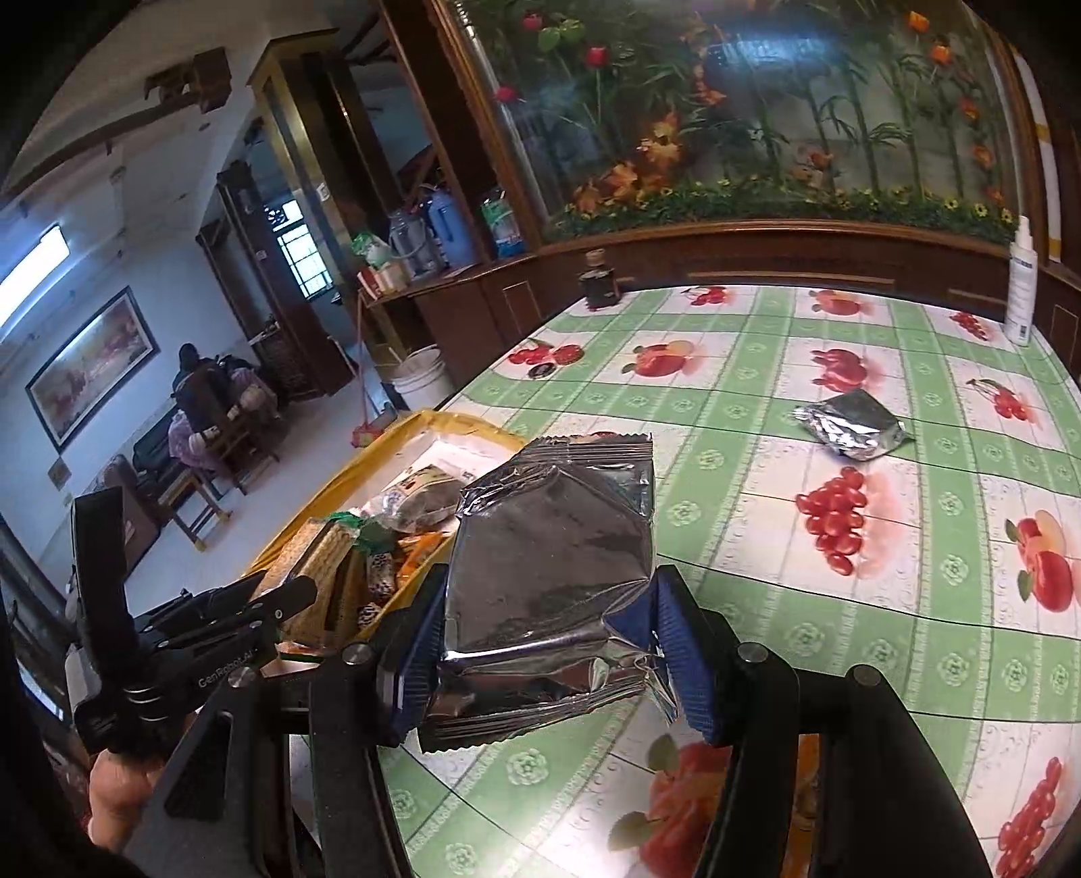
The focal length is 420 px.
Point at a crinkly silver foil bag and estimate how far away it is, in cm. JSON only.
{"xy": [546, 632], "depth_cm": 8.7}
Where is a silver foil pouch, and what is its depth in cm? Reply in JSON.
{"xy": [850, 422], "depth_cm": 25.0}
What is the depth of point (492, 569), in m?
0.10
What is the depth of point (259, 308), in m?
3.65
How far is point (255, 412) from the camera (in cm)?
265.3
